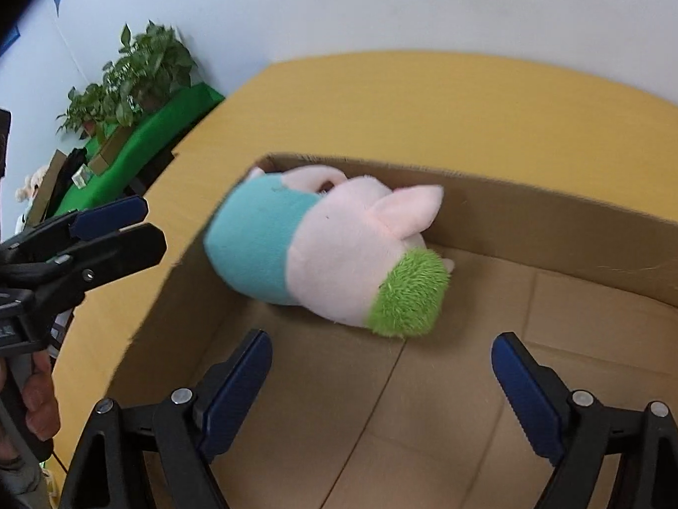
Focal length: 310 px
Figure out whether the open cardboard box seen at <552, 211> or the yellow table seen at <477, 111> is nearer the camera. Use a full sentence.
Checking the yellow table seen at <477, 111> against the open cardboard box seen at <552, 211>, the one with less depth is the open cardboard box.

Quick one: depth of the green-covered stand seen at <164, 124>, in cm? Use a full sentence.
The distance from the camera to the green-covered stand seen at <164, 124> is 78.2 centimeters.

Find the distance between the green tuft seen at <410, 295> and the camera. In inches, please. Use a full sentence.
The green tuft seen at <410, 295> is at a depth of 7.2 inches.

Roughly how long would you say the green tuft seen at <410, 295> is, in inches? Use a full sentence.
The actual length of the green tuft seen at <410, 295> is close to 2.4 inches.

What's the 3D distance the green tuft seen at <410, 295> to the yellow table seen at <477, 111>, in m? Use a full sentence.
The distance of the green tuft seen at <410, 295> from the yellow table seen at <477, 111> is about 0.328 meters.

